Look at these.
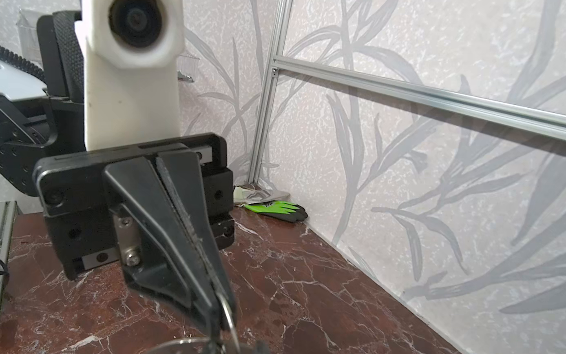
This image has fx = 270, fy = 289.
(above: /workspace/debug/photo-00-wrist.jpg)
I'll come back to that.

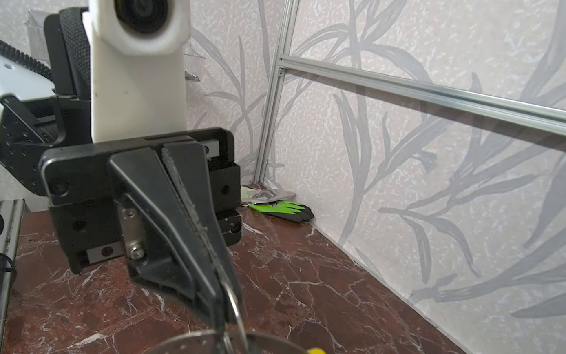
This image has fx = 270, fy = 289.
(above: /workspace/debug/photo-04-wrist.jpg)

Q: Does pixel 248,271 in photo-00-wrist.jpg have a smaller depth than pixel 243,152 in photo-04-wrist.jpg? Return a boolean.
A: True
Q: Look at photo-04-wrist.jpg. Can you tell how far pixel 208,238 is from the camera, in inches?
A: 3.7 inches.
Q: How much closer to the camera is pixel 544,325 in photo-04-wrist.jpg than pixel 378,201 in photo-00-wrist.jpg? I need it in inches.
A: 7.6 inches.
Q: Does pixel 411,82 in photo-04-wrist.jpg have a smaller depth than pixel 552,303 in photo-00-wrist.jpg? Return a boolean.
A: False
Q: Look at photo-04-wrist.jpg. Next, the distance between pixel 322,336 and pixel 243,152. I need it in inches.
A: 24.8 inches.
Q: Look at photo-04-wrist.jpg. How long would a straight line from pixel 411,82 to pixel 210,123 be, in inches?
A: 21.0 inches.
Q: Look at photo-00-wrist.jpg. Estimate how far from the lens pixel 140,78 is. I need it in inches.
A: 4.9 inches.
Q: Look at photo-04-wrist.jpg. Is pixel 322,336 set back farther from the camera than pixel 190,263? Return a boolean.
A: True
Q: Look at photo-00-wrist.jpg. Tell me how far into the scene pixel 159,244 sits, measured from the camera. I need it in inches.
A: 4.0 inches.
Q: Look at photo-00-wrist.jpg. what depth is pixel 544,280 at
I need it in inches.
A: 20.4 inches.
